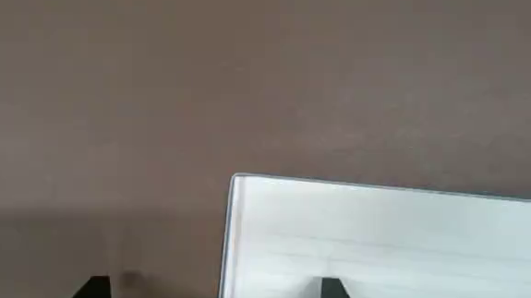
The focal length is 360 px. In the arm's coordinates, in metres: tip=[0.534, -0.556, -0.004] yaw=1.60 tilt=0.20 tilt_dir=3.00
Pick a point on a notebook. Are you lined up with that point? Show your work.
Notebook: pixel (383, 255)
Spot straight below the gripper: (218, 282)
Gap right in the image: about 0.068 m
Gap up in the image: about 0.013 m
Image right, in the arm's axes = (cos(yaw), sin(yaw)) = (cos(1.60), sin(1.60)) = (-0.029, 1.000)
Image up, in the arm's axes = (-sin(yaw), cos(yaw)) = (-1.000, -0.029)
Move = gap right * image right + gap up * image up = 0.068 * (-0.029, 1.000) + 0.013 * (-1.000, -0.029) = (-0.015, 0.068) m
New position = tip + move = (0.534, -0.556) + (-0.015, 0.068) = (0.519, -0.488) m
Length of the move = sqrt((-0.015)^2 + 0.068^2) = 0.070 m
Lined up (within 0.02 m)? 0.070 >= 0.02, so no
